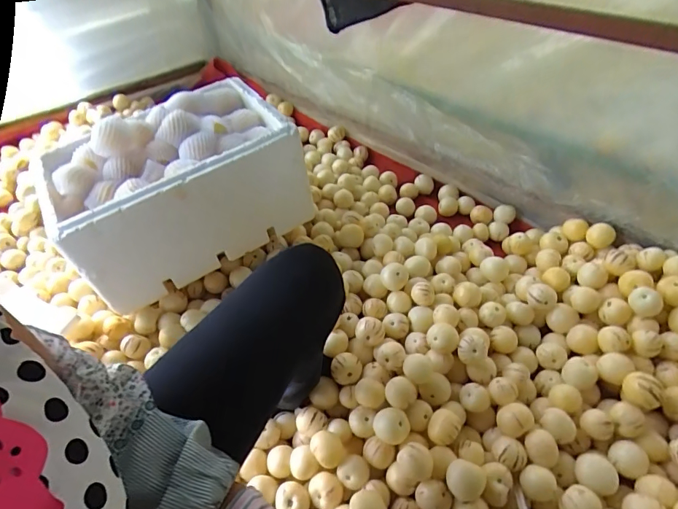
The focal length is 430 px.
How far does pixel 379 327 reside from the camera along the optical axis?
2.567 ft

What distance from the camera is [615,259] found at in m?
0.844

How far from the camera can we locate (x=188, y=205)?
722 millimetres

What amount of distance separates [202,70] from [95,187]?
93.8 centimetres

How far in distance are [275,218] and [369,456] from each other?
18.92 inches

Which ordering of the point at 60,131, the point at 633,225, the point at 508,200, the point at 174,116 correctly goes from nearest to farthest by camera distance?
the point at 174,116
the point at 633,225
the point at 508,200
the point at 60,131

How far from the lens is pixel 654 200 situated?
879mm

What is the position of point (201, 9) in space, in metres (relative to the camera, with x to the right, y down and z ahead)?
(-0.444, -0.793, 1.386)

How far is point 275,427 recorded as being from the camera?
0.735m

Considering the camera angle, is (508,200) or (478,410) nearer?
(478,410)

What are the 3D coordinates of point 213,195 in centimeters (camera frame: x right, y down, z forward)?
(-21.4, -10.1, 73.5)

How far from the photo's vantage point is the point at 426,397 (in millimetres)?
726

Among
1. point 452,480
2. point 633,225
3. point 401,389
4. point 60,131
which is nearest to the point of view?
point 452,480

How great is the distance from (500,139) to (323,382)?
753 millimetres

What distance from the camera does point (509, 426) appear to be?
66.9 cm

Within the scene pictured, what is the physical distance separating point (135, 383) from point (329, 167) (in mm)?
943

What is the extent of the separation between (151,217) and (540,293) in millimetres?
731

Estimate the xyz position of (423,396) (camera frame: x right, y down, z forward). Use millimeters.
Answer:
(143, 241, 727)

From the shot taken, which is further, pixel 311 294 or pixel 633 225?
pixel 633 225

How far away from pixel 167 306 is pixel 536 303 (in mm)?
745

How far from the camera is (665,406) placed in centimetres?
69.4

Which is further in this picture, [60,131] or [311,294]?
[60,131]

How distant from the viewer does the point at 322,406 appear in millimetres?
738
